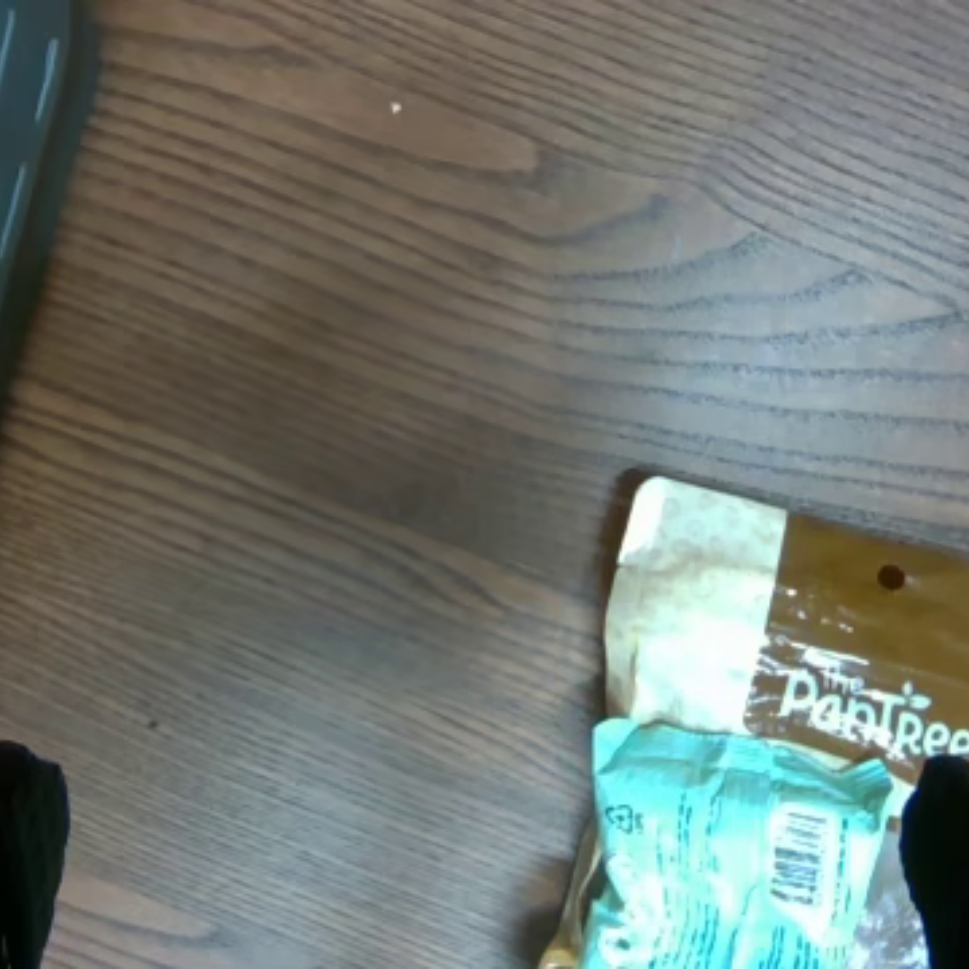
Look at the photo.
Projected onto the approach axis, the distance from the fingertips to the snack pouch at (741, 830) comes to 100 mm.
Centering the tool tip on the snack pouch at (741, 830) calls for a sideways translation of 73 mm right.
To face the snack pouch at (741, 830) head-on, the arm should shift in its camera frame down.
